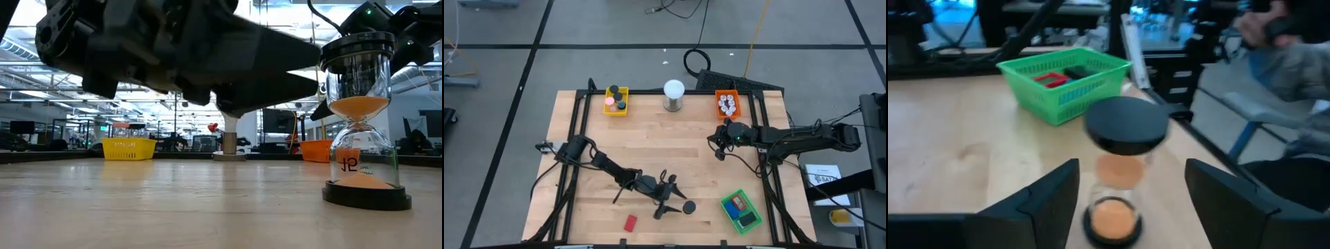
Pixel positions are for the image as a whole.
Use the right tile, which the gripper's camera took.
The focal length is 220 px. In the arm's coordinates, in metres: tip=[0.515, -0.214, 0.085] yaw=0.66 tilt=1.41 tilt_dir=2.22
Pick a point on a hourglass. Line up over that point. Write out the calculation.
Hourglass: at (1123, 170)
Going straight down, the gripper lands at: (1131, 165)
Gap right in the picture ≈ -0.003 m
Gap up in the picture ≈ 0.010 m (as if seen from straight overhead; perspective puts the point's pixel below the landing spot)
Picture right, in the arm's axes = (cos(yaw), sin(yaw)) = (cos(0.66), sin(0.66)) = (0.790, 0.613)
Picture up, in the arm's axes = (-sin(yaw), cos(yaw)) = (-0.613, 0.790)
Move = gap right * picture right + gap up * picture up = -0.003 * (0.790, 0.613) + 0.010 * (-0.613, 0.790) = (-0.009, 0.006) m
Target = tip + move = (0.515, -0.214) + (-0.009, 0.006) = (0.506, -0.208) m
Distance to move = sqrt((-0.009)^2 + 0.006^2) = 0.011 m
Lined up already (within 0.02 m)? 0.011 < 0.02, so yes
